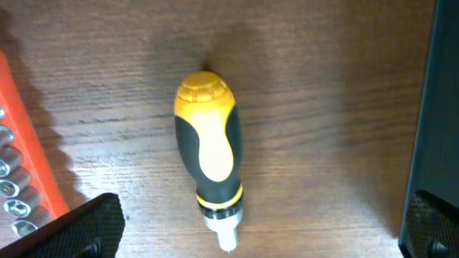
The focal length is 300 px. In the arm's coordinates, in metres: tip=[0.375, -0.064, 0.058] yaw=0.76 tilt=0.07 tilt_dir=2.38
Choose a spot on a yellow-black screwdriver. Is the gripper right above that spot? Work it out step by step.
Yellow-black screwdriver: pixel (205, 111)
Spot straight below the gripper: (266, 117)
Gap right in the image: about -0.024 m
Gap up in the image: about 0.016 m
Image right, in the arm's axes = (cos(yaw), sin(yaw)) = (cos(0.76), sin(0.76)) = (0.725, 0.689)
Image up, in the arm's axes = (-sin(yaw), cos(yaw)) = (-0.689, 0.725)
Move = gap right * image right + gap up * image up = -0.024 * (0.725, 0.689) + 0.016 * (-0.689, 0.725) = (-0.028, -0.005) m
Goal = tip + move = (0.375, -0.064) + (-0.028, -0.005) = (0.347, -0.069) m
Length of the move = sqrt((-0.028)^2 + (-0.005)^2) = 0.028 m
Lined up (within 0.02 m)? 0.028 >= 0.02, so no
